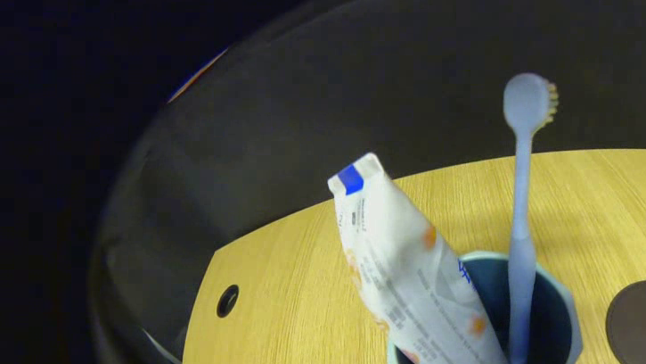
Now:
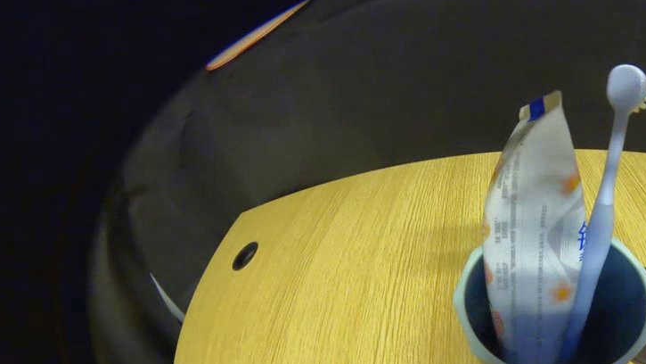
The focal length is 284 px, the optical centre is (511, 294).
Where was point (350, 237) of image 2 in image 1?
[330, 269]
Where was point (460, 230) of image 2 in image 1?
hidden
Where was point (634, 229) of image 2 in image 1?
[630, 238]
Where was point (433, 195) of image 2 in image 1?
hidden
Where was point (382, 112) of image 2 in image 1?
[347, 133]
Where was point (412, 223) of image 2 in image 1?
hidden
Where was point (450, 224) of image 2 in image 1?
hidden
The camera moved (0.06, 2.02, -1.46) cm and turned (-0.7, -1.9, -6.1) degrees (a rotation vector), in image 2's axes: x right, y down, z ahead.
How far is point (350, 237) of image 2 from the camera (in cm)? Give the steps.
In image 1: (330, 269)
Lens distortion: too large to triangulate
Depth: about 30.8 cm
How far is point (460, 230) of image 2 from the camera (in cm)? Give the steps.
In image 1: hidden, so can't triangulate
Depth: about 30.5 cm
